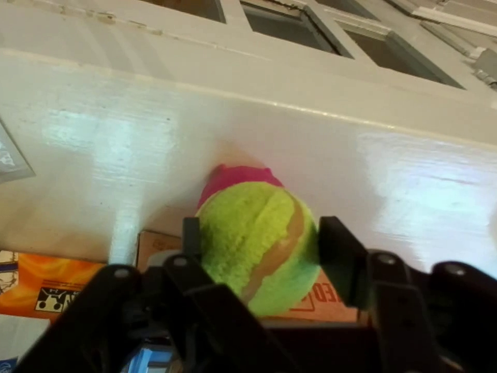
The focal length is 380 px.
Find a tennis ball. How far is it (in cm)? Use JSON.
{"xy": [258, 229], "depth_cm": 15.4}
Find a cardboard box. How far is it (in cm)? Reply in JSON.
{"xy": [320, 307], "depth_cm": 25.7}
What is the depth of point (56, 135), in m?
0.207
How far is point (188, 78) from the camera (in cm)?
19.6
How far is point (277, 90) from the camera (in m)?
0.210
